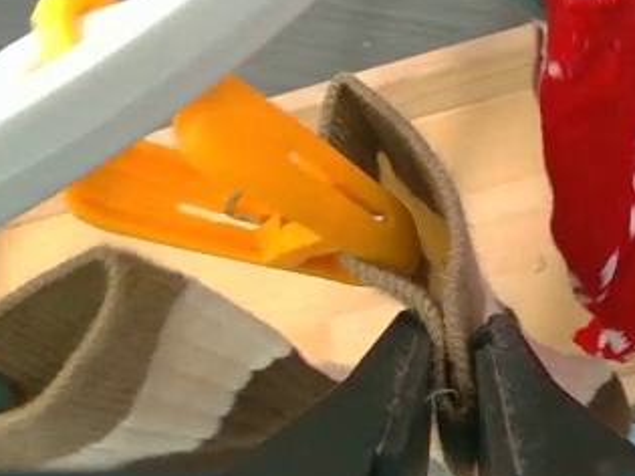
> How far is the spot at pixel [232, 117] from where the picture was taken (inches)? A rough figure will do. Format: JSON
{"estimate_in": 5}
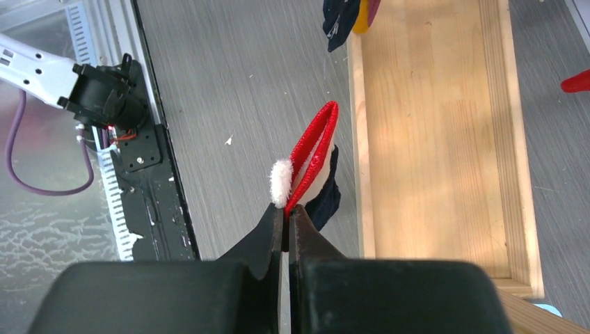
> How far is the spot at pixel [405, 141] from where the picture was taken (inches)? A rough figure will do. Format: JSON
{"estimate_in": 19}
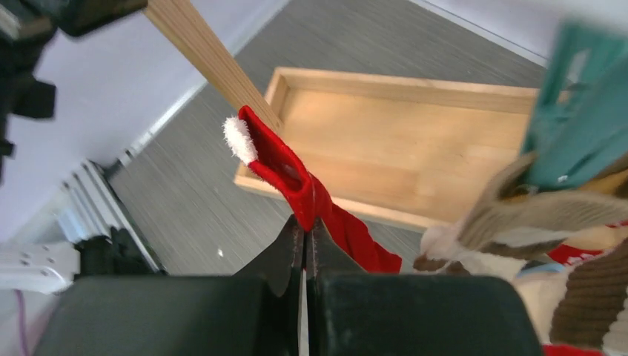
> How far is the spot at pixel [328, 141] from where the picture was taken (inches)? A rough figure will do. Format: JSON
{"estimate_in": 23}
